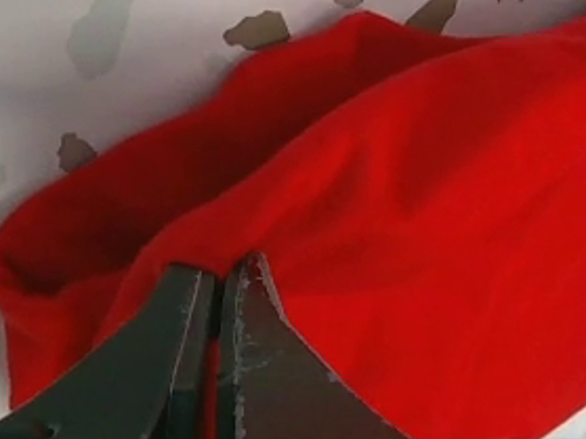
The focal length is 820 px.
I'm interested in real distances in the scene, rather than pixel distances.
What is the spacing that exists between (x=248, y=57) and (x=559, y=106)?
0.236ft

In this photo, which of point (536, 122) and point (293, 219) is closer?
point (293, 219)

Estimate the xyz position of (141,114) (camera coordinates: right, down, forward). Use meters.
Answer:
(-0.035, -0.024, 0.186)

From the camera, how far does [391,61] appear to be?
0.205 m

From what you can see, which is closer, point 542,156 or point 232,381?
point 232,381

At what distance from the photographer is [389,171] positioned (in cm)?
16.7

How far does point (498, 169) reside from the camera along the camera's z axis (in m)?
0.174

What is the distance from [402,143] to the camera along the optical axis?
170mm

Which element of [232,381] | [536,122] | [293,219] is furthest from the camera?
[536,122]

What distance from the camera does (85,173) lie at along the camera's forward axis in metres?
0.181

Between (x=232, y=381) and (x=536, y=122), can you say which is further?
(x=536, y=122)

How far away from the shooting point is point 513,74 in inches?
6.94

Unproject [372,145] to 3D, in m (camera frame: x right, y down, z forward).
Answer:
(0.016, -0.015, 0.164)

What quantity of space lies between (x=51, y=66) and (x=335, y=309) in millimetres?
95

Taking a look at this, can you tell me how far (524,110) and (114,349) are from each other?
0.110 metres

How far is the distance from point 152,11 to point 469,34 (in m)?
0.107

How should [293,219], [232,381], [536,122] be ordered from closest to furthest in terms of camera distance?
1. [232,381]
2. [293,219]
3. [536,122]

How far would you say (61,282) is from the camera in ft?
0.600

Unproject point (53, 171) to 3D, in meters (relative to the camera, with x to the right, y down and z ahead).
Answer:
(-0.053, -0.011, 0.180)

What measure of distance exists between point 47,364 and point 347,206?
77 mm

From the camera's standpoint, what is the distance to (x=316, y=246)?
0.522 ft

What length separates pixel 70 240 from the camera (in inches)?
7.16
